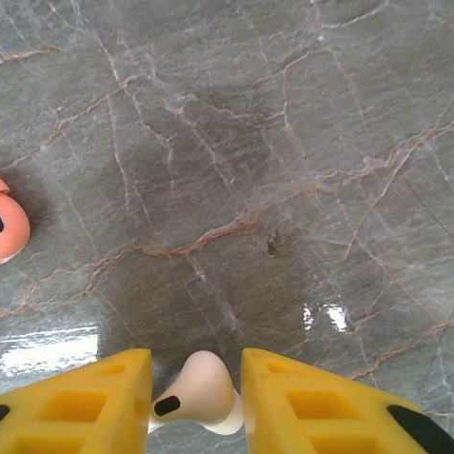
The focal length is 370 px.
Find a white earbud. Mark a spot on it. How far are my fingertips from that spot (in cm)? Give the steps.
Where the fingertips would meet: at (197, 365), depth ≈ 9.3 cm
White earbud: at (202, 395), depth ≈ 9.1 cm
Ahead = object depth − fingertip depth = 9.1 − 9.3 = -0.2 cm
Right of the fingertips ≈ 0.1 cm
Down from the fingertips ≈ 0.6 cm
Distance = √(ahead² + right² + down²) = √((-0.2)² + 0.1² + 0.6²) = 0.6 cm
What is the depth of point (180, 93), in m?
0.085
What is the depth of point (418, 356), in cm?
9.9
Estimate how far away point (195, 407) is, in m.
0.090
